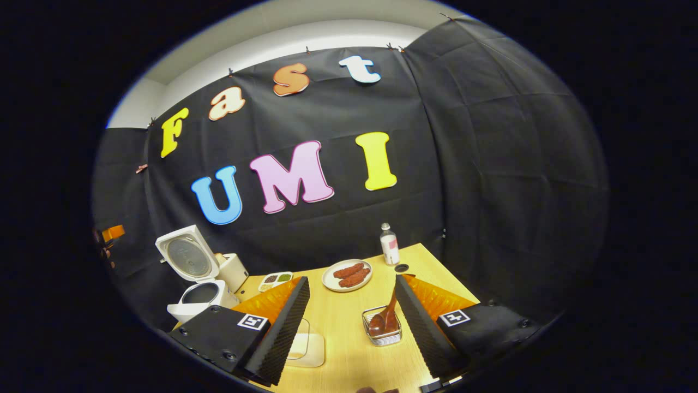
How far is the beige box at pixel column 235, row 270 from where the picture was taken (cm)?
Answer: That's 67.1 cm.
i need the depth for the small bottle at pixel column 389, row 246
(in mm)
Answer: The camera is 614 mm from the small bottle at pixel column 389, row 246.
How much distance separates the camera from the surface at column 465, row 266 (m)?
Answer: 0.785 m, roughly.
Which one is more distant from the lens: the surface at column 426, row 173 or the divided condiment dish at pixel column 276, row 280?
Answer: It would be the surface at column 426, row 173.
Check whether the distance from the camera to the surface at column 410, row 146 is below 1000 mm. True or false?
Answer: true
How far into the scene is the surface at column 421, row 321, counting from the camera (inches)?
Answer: Estimated at 2.7 in.
